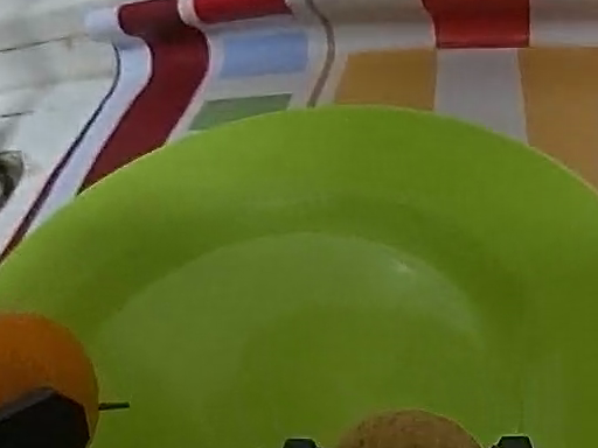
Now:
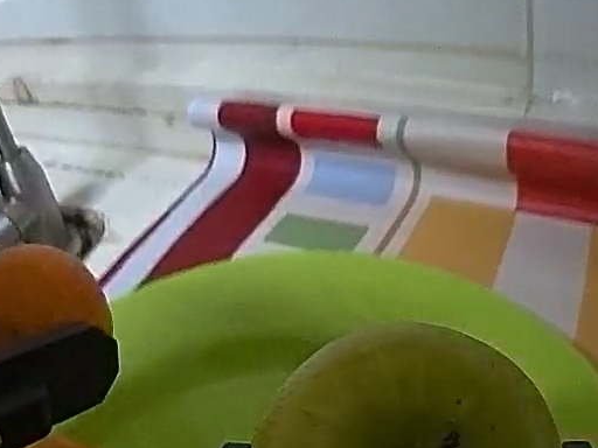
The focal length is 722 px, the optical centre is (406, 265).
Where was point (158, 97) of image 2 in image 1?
[53, 23]
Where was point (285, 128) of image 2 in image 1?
[189, 16]
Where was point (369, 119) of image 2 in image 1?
out of view
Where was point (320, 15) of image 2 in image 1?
out of view
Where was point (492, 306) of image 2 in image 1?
[441, 127]
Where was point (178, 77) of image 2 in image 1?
out of view
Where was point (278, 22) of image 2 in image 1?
out of view
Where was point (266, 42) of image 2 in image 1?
out of view
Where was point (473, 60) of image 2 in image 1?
out of view
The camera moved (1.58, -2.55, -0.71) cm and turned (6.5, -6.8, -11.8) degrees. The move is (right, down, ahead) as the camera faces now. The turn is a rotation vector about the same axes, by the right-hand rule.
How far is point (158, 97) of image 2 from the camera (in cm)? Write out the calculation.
In image 1: (53, 23)
Lens distortion: too large to triangulate
Depth ≈ 35.2 cm
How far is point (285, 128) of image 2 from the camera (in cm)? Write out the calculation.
In image 1: (189, 16)
Lens distortion: too large to triangulate
Depth ≈ 31.1 cm
